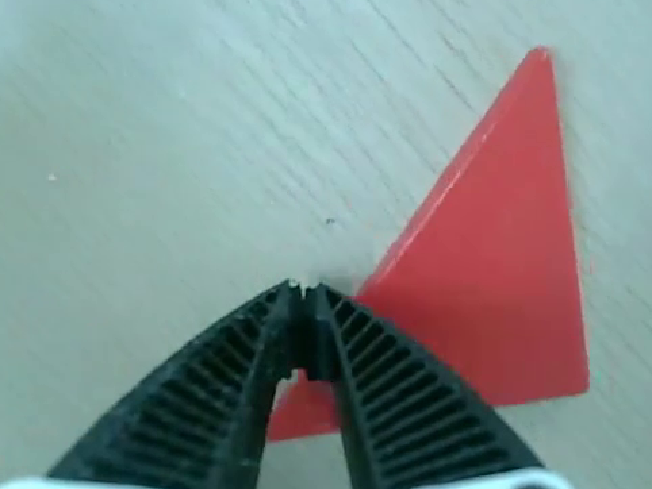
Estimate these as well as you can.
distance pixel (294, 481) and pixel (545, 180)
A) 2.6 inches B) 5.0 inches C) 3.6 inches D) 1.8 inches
C) 3.6 inches
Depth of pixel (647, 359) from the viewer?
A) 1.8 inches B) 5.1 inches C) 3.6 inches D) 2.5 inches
B) 5.1 inches
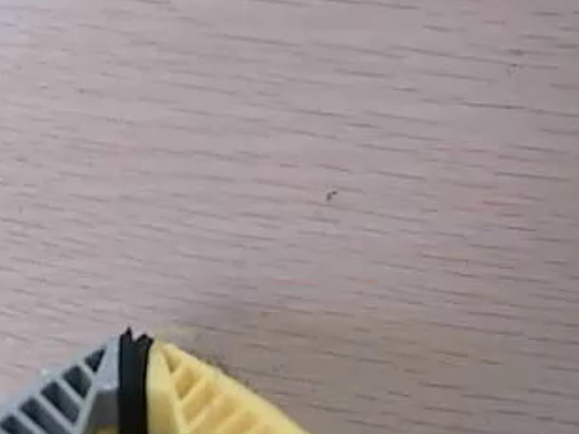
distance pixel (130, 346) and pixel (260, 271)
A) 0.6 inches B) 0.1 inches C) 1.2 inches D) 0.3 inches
C) 1.2 inches
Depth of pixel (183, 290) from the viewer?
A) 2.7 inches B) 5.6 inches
B) 5.6 inches
